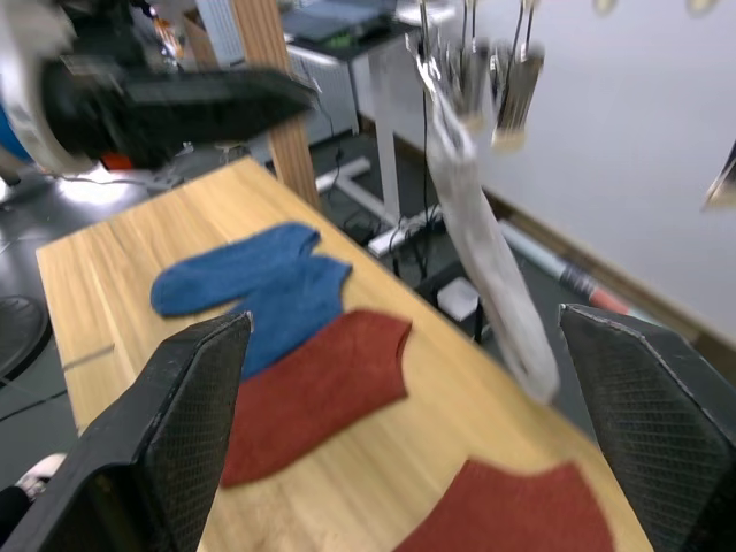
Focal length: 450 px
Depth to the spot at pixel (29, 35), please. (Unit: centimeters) approx. 15.8 centimeters
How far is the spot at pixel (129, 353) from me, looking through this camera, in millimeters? approx. 402 millimeters
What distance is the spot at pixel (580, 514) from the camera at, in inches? approx. 10.2 inches
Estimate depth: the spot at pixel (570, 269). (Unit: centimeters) approx. 119.9 centimeters
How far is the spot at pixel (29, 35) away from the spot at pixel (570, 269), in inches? approx. 48.7 inches
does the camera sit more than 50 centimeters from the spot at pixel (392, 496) nope
